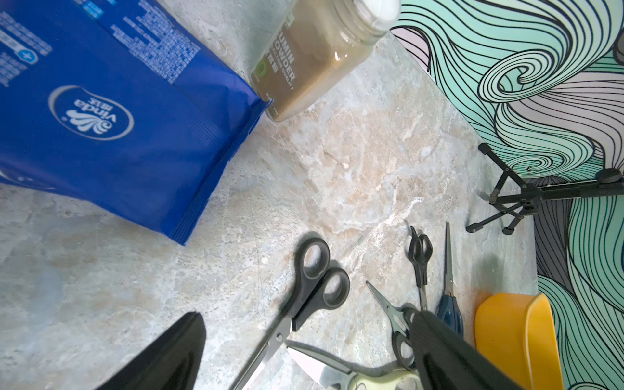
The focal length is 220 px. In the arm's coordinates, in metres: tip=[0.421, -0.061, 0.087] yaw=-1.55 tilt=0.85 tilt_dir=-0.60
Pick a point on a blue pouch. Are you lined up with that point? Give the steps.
Blue pouch: at (128, 115)
Spot straight below the gripper: (248, 290)
Error right in the picture ≈ -0.075 m
Error up in the picture ≈ 0.091 m
Picture right, in the arm's axes = (cos(yaw), sin(yaw)) = (cos(-1.55), sin(-1.55)) = (0.021, -1.000)
Picture up, in the arm's axes = (-sin(yaw), cos(yaw)) = (1.000, 0.021)
Move = error right · picture right + error up · picture up = -0.075 · (0.021, -1.000) + 0.091 · (1.000, 0.021) = (0.089, 0.077) m
Goal = tip + move = (0.421, -0.061) + (0.089, 0.077) = (0.510, 0.016) m
Distance to move = √(0.089² + 0.077²) = 0.118 m
Lined up (within 0.02 m)? 0.118 ≥ 0.02, so no
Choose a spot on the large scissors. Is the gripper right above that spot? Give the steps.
Large scissors: at (310, 298)
Spot straight below the gripper: (248, 290)
Error right in the picture ≈ 0.051 m
Error up in the picture ≈ -0.011 m
Picture right, in the arm's axes = (cos(yaw), sin(yaw)) = (cos(-1.55), sin(-1.55)) = (0.021, -1.000)
Picture up, in the arm's axes = (-sin(yaw), cos(yaw)) = (1.000, 0.021)
Move = error right · picture right + error up · picture up = 0.051 · (0.021, -1.000) + (-0.011) · (1.000, 0.021) = (-0.010, -0.051) m
Goal = tip + move = (0.421, -0.061) + (-0.010, -0.051) = (0.411, -0.112) m
Distance to move = √((-0.010)² + (-0.051)²) = 0.052 m
Lined up (within 0.02 m)? 0.052 ≥ 0.02, so no
